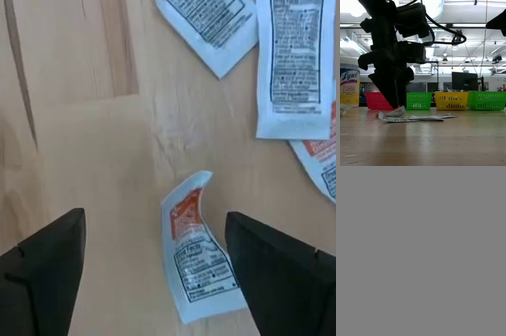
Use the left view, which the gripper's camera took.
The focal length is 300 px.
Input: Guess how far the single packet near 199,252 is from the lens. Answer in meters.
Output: Somewhere near 0.129 m.
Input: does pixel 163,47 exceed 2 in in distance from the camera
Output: yes
